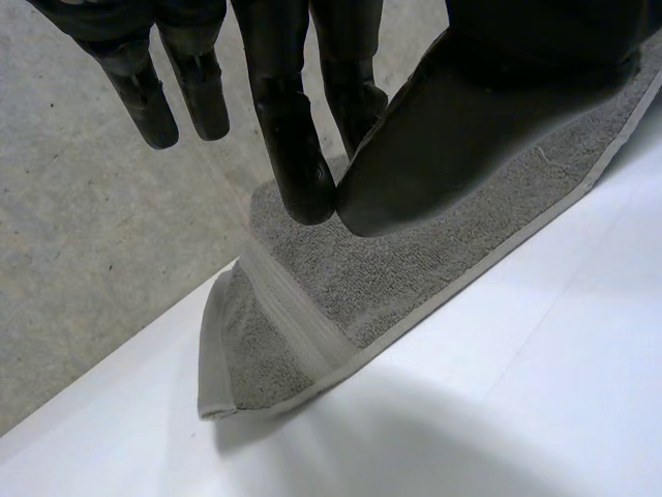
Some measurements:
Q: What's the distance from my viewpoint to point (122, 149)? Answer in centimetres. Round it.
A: 58 centimetres
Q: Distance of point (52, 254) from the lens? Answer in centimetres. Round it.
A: 54 centimetres
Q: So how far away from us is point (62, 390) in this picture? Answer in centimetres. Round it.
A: 55 centimetres
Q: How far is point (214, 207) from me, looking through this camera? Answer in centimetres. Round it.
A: 65 centimetres
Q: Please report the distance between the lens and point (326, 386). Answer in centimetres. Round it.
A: 24 centimetres
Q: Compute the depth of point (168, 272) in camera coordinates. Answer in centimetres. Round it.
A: 62 centimetres
